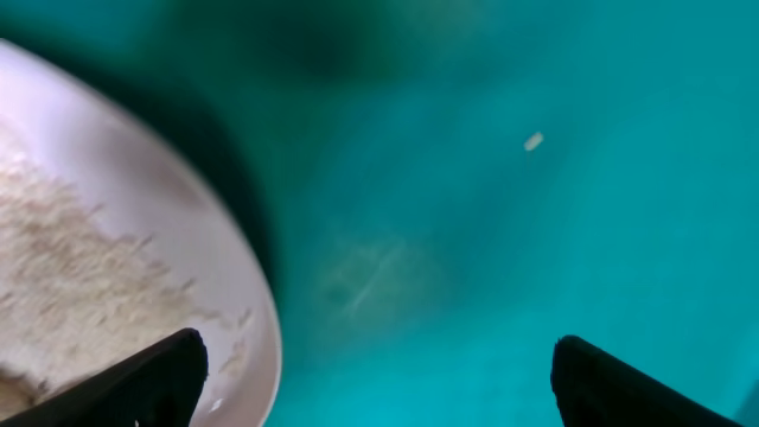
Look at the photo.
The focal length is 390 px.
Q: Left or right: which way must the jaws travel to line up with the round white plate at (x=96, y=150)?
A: Left
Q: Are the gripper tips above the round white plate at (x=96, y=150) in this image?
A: No
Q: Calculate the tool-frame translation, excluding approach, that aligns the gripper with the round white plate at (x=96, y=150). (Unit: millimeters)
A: Left: 77 millimeters / up: 42 millimeters
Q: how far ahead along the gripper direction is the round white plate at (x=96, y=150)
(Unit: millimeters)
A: 31 millimeters
